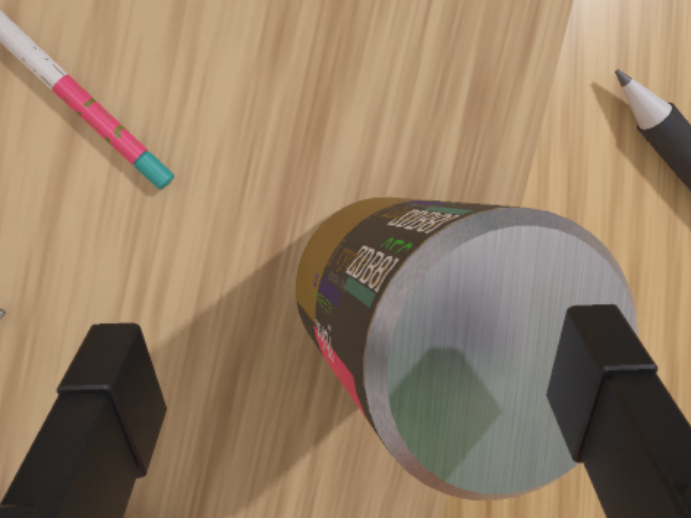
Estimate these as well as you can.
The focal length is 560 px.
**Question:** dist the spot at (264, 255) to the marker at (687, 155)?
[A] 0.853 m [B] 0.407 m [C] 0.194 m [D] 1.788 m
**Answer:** [C] 0.194 m

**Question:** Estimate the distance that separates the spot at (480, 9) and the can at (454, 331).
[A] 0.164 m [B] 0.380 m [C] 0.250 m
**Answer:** [A] 0.164 m

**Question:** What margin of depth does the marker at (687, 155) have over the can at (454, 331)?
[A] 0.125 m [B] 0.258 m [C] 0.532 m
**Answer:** [A] 0.125 m

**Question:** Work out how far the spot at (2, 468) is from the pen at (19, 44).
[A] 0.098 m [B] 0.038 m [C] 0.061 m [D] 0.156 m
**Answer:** [D] 0.156 m

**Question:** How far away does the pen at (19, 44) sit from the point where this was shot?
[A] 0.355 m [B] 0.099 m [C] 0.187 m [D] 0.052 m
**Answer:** [C] 0.187 m

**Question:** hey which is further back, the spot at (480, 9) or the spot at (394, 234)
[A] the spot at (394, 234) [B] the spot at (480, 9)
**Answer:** [B] the spot at (480, 9)

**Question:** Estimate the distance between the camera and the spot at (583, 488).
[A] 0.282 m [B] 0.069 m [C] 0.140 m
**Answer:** [A] 0.282 m

